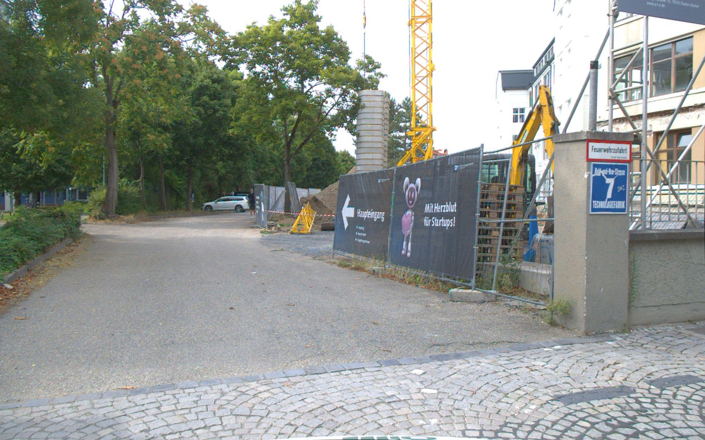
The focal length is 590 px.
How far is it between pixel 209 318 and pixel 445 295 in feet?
11.5

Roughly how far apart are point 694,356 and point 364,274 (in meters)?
6.67

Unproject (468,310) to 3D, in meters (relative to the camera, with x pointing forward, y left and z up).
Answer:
(7.68, -1.43, -1.16)

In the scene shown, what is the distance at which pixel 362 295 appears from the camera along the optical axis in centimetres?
885

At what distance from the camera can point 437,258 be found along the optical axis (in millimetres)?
9273

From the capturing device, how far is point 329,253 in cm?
1653

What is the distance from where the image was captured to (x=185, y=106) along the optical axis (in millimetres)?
33288

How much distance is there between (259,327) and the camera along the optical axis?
22.1 ft

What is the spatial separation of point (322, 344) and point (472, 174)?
3.60 meters

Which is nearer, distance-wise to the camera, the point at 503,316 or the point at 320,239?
the point at 503,316

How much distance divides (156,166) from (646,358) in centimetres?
4670

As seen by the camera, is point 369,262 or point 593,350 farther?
point 369,262

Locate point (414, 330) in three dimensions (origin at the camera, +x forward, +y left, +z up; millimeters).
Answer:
(6448, -615, -1188)

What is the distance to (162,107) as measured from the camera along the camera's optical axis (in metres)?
35.8

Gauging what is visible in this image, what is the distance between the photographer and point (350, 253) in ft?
44.6

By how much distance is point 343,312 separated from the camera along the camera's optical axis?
24.7 feet

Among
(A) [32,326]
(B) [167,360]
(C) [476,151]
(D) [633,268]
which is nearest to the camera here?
(B) [167,360]

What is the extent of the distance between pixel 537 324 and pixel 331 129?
79.7 ft

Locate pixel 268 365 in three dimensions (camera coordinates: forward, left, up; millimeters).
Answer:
(5190, 783, -1247)

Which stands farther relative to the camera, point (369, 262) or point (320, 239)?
point (320, 239)

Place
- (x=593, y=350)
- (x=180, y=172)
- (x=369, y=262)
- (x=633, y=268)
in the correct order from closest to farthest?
(x=593, y=350), (x=633, y=268), (x=369, y=262), (x=180, y=172)

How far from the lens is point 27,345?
5.83m

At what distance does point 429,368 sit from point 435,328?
1.42 meters
